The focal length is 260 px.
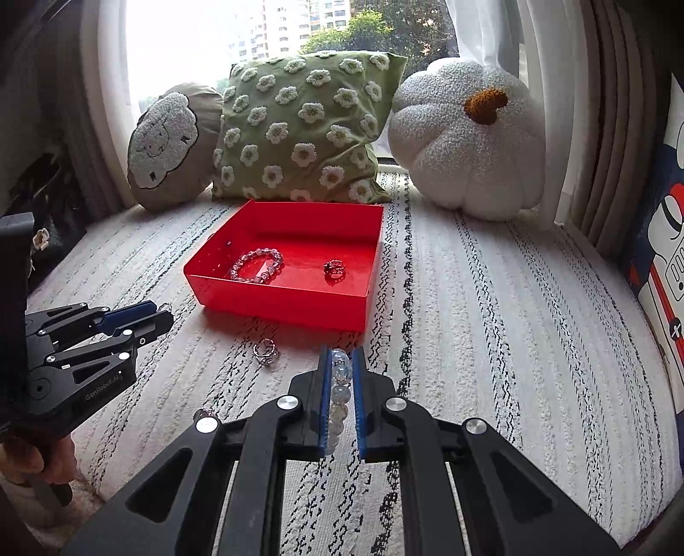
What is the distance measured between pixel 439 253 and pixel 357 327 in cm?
18.1

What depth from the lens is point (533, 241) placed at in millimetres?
371

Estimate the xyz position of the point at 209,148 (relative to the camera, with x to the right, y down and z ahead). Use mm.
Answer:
(-309, -322, 507)

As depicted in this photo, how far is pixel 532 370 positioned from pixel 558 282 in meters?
0.18

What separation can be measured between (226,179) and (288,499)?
1.836 ft

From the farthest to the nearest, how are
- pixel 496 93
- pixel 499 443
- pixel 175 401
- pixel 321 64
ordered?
pixel 321 64 → pixel 496 93 → pixel 175 401 → pixel 499 443

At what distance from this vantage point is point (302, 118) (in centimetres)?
41.3

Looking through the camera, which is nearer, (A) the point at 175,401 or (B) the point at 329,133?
(A) the point at 175,401

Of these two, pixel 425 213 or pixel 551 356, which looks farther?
pixel 425 213

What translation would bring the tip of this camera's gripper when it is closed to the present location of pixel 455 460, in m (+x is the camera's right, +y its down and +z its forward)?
(0.032, 0.014, -0.072)

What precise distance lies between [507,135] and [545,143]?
8.2cm

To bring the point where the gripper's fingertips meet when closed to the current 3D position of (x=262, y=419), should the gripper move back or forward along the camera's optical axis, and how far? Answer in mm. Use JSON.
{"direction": "back", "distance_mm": 64}

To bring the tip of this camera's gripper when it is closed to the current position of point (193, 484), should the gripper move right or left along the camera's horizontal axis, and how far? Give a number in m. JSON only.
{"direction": "left", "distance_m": 0.034}

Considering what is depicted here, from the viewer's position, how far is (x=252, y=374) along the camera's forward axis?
0.742 feet

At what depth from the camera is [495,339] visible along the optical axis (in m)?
0.24

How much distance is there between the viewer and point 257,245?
1.255ft

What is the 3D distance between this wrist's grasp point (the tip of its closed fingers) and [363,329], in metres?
0.12

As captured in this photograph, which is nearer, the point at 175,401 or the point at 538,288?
the point at 175,401

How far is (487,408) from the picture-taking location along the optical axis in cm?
18.4

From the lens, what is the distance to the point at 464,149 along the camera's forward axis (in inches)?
13.69

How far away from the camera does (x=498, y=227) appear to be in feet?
1.32

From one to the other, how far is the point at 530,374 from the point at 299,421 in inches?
9.54

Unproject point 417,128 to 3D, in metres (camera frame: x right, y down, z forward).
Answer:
(0.134, -0.269, 0.385)

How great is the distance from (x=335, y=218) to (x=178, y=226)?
0.36 meters

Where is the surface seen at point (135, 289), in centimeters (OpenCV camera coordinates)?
(-32.8, 0.8, 32.9)

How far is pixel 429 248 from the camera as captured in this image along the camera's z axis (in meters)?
0.36

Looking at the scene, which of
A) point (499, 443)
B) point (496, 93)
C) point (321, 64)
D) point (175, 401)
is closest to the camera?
point (499, 443)
